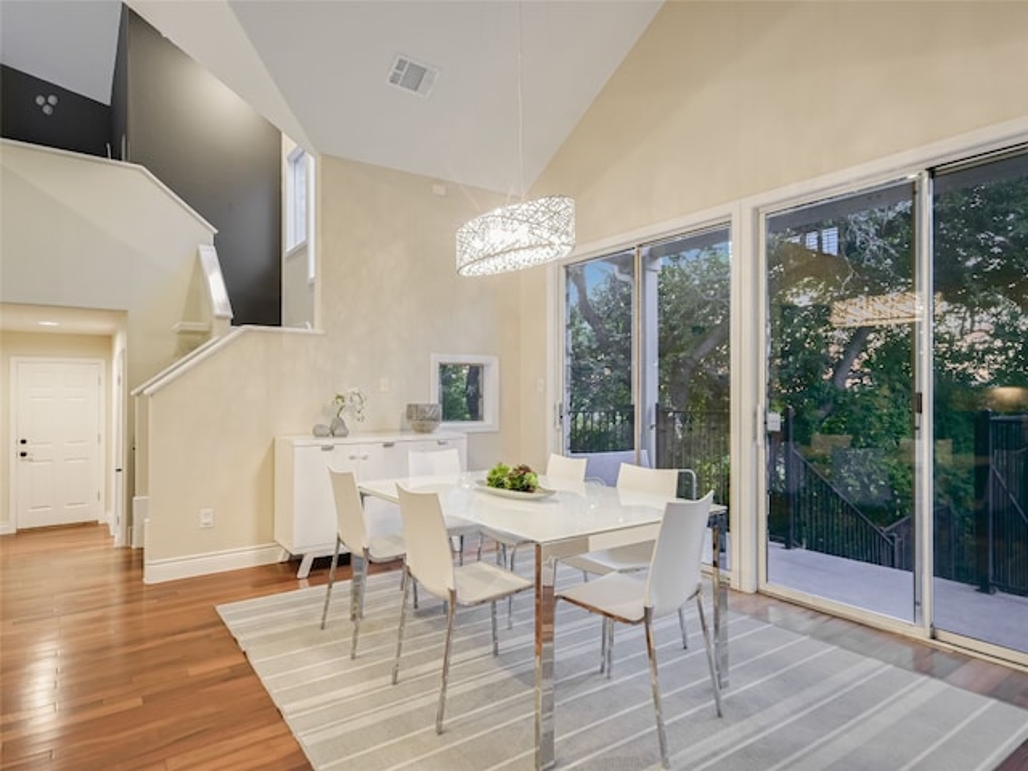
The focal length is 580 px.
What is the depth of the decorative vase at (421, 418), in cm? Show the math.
Edge pixels: (405, 417), (441, 417)
Real size ≈ 29.6 cm
Size in the image = 441 - 405 = 36 px
Depth = focal length · real size / size in the image = 580 · 29.6 / 36 = 476.9 cm
